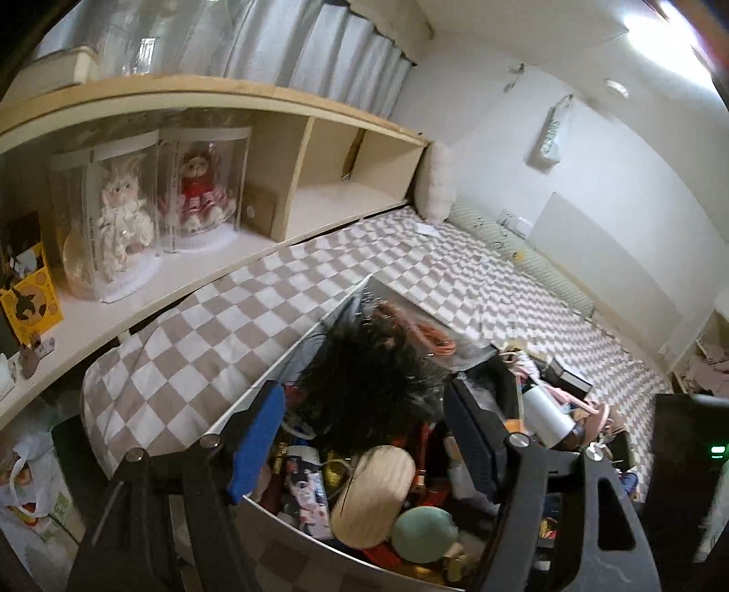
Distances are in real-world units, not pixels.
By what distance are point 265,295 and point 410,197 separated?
88.8cm

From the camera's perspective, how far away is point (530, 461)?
63 millimetres

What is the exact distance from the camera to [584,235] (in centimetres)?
99.9

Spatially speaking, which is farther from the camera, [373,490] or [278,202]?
[278,202]

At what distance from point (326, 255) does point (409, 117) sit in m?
1.06

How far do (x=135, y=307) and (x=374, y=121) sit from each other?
1.924 ft

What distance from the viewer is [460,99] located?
3.241ft

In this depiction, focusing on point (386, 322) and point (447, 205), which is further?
point (447, 205)

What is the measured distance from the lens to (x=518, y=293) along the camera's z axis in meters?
0.91

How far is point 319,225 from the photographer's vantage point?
64.1 centimetres

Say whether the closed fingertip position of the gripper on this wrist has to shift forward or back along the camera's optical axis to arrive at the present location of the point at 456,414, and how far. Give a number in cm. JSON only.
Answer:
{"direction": "back", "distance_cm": 2.9}

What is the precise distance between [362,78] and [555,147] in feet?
2.77

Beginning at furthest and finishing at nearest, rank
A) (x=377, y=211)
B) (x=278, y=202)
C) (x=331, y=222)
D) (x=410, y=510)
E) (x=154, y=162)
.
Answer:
(x=377, y=211), (x=331, y=222), (x=278, y=202), (x=154, y=162), (x=410, y=510)

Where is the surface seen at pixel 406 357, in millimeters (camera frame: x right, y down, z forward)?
(46, 46, 283)

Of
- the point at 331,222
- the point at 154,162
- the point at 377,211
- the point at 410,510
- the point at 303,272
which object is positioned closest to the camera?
the point at 410,510

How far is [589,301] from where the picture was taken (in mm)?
1038

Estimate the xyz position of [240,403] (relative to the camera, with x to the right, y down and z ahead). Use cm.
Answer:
(-8.3, 6.3, 17.2)

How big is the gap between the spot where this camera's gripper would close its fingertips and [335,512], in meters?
0.12

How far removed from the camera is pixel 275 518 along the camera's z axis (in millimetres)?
119

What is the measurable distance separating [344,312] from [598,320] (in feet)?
4.61

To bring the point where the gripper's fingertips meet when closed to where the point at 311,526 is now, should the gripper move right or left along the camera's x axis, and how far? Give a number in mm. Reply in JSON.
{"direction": "left", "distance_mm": 35}

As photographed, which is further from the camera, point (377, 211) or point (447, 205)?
point (447, 205)

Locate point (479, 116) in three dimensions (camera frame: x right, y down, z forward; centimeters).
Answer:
(55.5, -92.2, 99.6)

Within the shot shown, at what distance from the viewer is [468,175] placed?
116.7 cm

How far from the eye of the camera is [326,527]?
6.06 inches

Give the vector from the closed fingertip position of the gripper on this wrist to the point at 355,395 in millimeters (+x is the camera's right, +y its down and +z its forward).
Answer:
(-4, 25, 64)

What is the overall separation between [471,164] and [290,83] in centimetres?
91.4
